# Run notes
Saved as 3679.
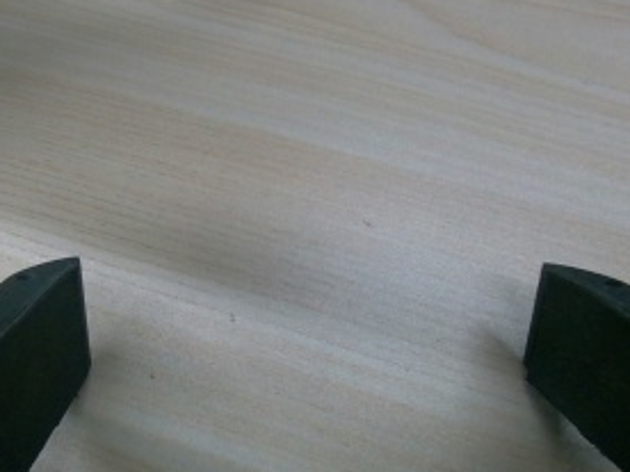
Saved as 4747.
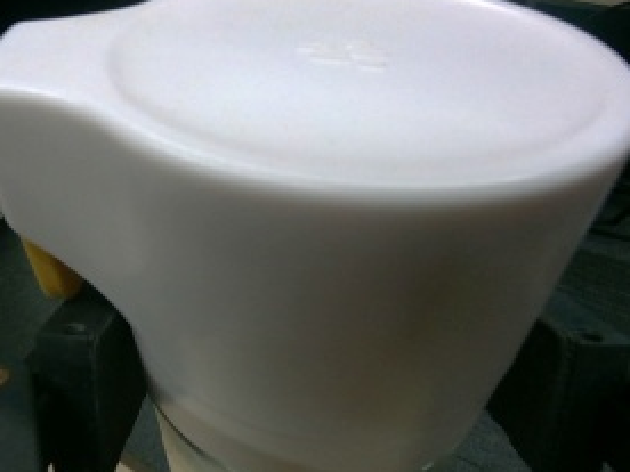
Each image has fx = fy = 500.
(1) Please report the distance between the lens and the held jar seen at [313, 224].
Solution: ~4 centimetres.
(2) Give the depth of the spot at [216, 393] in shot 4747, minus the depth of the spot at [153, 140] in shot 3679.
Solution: -10 centimetres.
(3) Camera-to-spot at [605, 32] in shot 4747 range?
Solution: ~118 centimetres.
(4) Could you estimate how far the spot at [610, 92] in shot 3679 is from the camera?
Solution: ~20 centimetres.
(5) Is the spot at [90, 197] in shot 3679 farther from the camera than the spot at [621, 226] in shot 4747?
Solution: No.
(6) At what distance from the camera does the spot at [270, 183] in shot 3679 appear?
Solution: ~16 centimetres.
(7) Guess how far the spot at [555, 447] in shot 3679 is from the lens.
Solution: ~13 centimetres.
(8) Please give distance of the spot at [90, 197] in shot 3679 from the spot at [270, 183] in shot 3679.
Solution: ~6 centimetres.
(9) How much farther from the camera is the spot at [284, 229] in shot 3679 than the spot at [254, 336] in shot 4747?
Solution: 10 centimetres.
